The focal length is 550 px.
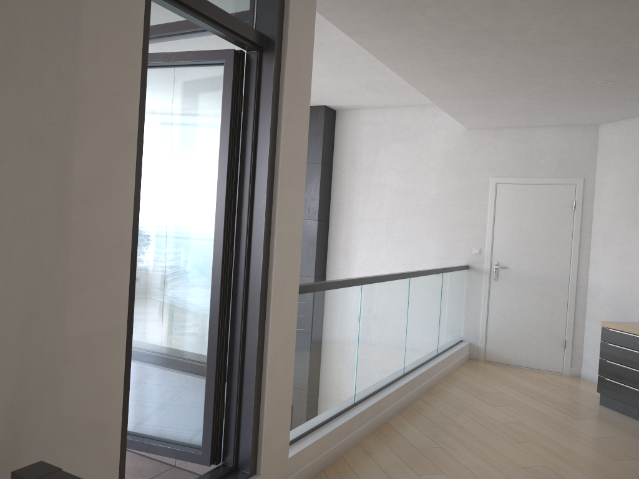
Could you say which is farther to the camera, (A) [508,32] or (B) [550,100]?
(B) [550,100]

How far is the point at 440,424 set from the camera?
13.7ft

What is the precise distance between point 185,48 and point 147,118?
51cm

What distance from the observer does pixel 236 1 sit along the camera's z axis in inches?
100

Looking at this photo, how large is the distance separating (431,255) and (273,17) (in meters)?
4.55

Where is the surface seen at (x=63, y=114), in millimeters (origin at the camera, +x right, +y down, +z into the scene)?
(-664, -324, 1435)

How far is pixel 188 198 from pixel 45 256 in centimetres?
147

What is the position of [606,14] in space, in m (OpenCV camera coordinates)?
(1.58, -1.24, 3.05)

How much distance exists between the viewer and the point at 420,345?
5.13 m

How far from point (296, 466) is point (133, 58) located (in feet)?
7.31

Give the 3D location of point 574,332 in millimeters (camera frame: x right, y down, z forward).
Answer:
(2742, 997, 5952)

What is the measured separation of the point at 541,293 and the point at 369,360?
9.69 ft

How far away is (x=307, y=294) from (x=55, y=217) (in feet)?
6.25

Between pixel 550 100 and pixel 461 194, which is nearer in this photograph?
pixel 550 100

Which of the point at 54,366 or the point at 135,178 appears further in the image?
the point at 135,178

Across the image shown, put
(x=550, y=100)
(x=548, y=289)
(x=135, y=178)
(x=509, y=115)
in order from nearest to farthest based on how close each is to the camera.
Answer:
(x=135, y=178) < (x=550, y=100) < (x=509, y=115) < (x=548, y=289)

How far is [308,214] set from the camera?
7167 mm

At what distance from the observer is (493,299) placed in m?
6.36

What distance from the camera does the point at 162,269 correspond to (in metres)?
2.80

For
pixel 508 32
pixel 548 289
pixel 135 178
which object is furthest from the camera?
pixel 548 289

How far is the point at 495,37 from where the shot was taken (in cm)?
352

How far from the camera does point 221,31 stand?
94.6 inches

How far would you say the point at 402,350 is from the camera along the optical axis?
468 centimetres
